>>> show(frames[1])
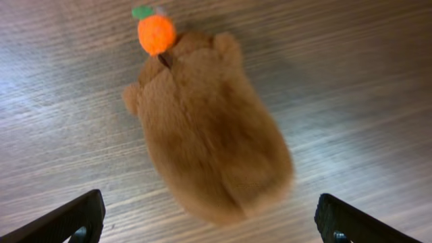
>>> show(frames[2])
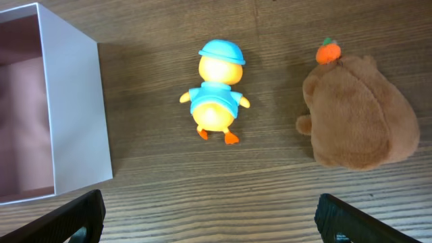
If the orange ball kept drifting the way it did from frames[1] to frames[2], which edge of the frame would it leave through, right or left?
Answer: Right.
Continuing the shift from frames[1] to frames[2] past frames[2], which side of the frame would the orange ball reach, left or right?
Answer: Right.
